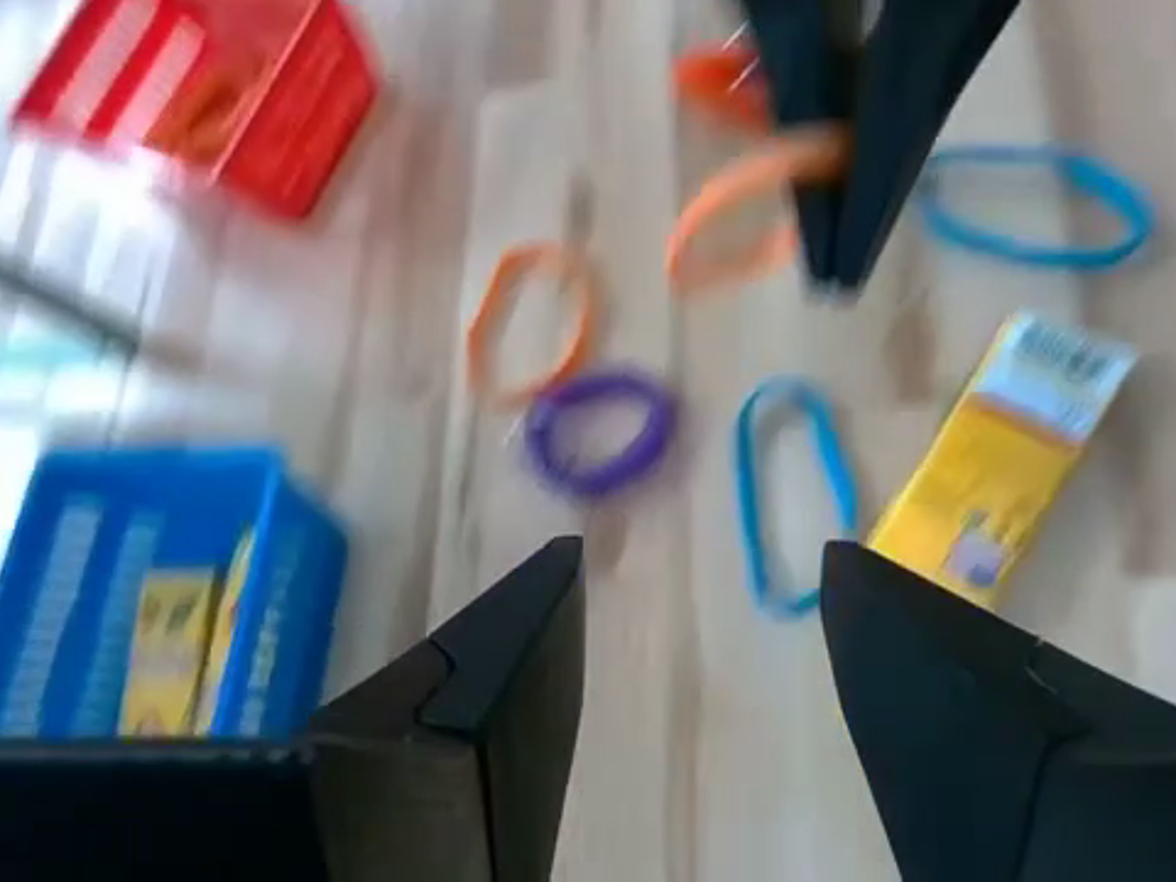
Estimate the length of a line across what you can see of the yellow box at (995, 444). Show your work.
True span: about 3.5 cm
Endpoints: (949, 418), (1061, 483)
Span in pixels = sqrt((1061 - 949)^2 + (483 - 418)^2) = 129 px
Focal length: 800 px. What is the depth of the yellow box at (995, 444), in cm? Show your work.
Depth = focal length * true span / span in pixels = 800 * 3.5 / 129 = 21.7 cm
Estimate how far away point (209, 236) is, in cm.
38.3
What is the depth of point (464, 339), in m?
0.316
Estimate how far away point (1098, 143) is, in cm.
25.9
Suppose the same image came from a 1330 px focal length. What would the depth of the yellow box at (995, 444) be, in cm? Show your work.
Depth = focal length * true span / span in pixels = 1330 * 3.5 / 129 = 36.1 cm
